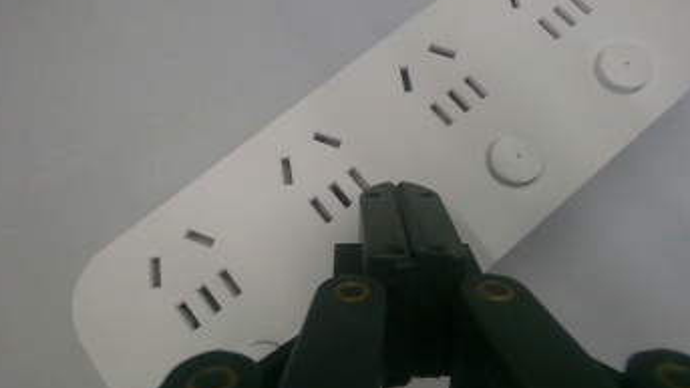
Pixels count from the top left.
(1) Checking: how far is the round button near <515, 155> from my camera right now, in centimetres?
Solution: 11.4 cm
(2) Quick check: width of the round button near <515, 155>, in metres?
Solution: 0.014 m
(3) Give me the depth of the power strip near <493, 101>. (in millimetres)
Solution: 120 mm
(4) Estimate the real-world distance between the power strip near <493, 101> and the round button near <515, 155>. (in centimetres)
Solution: 1.7 cm
